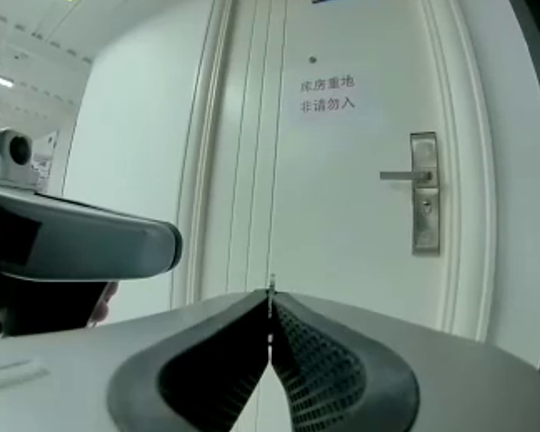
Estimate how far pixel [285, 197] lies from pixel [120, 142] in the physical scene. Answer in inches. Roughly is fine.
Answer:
39
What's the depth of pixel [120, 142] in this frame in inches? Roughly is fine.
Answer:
47
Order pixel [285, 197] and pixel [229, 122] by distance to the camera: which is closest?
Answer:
pixel [285, 197]
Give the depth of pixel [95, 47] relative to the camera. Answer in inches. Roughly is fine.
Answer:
82
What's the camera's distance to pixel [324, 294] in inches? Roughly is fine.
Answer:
29
